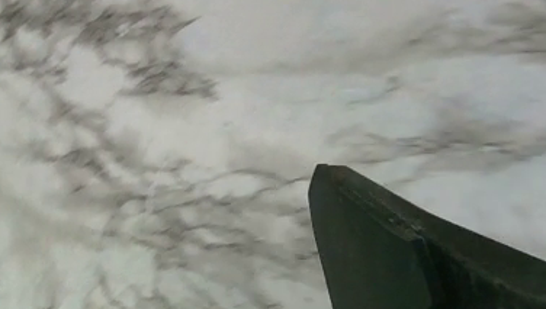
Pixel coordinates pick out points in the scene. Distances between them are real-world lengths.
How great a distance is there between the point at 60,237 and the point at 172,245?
0.085m

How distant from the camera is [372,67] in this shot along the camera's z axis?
14.11 inches

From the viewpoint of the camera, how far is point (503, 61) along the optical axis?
337 millimetres

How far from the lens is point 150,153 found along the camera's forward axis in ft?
1.301

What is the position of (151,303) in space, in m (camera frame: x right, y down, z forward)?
(-0.074, 0.090, 0.379)

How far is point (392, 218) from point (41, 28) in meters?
0.400

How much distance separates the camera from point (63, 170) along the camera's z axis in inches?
16.44

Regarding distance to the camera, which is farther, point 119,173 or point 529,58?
point 119,173

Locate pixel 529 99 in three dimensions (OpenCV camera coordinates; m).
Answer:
(0.121, -0.028, 0.330)

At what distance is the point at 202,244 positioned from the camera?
375 millimetres

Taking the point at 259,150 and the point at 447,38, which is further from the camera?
the point at 259,150

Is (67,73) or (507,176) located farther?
(67,73)

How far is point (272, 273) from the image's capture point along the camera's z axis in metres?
0.358

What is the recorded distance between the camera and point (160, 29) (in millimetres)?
410

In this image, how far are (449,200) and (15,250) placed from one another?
28.1 cm

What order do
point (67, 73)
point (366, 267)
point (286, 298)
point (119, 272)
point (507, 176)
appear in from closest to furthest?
point (366, 267)
point (507, 176)
point (286, 298)
point (119, 272)
point (67, 73)

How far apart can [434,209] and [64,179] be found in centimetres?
23.4

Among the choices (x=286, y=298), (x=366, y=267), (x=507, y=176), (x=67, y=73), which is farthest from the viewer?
(x=67, y=73)

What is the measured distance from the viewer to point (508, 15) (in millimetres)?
339

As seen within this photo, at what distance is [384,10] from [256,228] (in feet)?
0.463

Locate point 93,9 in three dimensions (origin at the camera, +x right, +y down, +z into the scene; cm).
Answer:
(-12.9, -10.4, 43.2)

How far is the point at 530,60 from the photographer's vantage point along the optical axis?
0.333 metres

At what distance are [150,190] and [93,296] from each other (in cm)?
7.7
